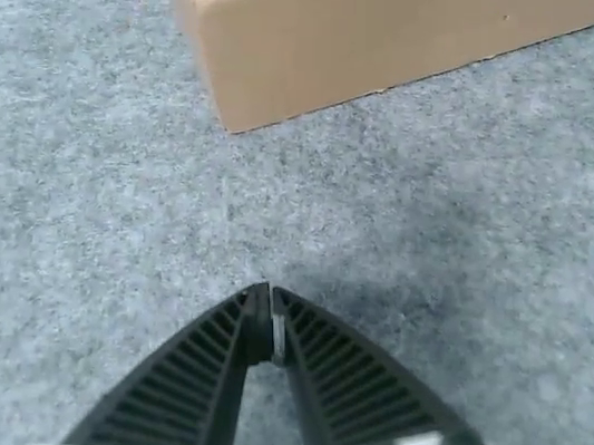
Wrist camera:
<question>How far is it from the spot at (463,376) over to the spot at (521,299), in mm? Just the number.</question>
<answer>34</answer>
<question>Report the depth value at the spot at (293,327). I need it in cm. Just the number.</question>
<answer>11.1</answer>
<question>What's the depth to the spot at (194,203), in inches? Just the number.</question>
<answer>7.5</answer>
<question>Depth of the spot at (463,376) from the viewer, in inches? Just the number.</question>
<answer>6.3</answer>
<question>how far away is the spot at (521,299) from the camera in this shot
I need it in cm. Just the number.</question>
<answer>17.1</answer>
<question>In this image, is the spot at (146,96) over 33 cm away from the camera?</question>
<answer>no</answer>
